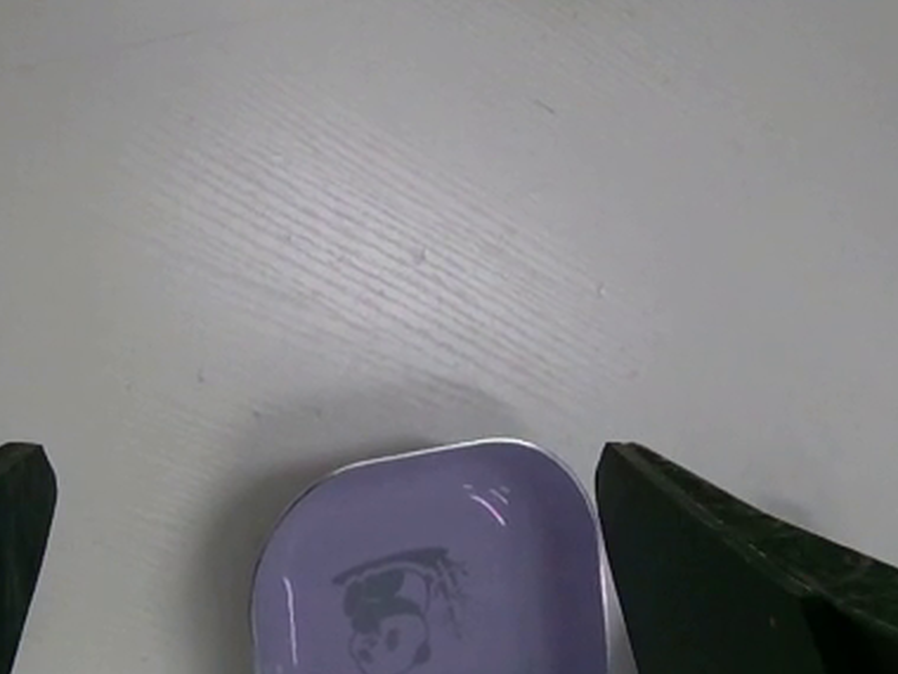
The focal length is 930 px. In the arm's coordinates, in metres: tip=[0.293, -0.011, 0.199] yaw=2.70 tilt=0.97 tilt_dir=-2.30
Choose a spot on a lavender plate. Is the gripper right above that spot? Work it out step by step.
Lavender plate: pixel (421, 644)
Where the gripper would land: (132, 420)
Gap right in the image ≈ 0.114 m
Gap up in the image ≈ -0.091 m
Image right, in the arm's axes = (cos(yaw), sin(yaw)) = (cos(2.70), sin(2.70)) = (-0.904, 0.427)
Image up, in the arm's axes = (-sin(yaw), cos(yaw)) = (-0.427, -0.904)
Move = gap right × image right + gap up × image up = 0.114 × (-0.904, 0.427) + (-0.091) × (-0.427, -0.904) = (-0.064, 0.131) m
Goal = tip + move = (0.293, -0.011) + (-0.064, 0.131) = (0.229, 0.120) m
Distance to move = √((-0.064)² + 0.131²) = 0.146 m
Lined up (within 0.02 m)? 0.146 ≥ 0.02, so no
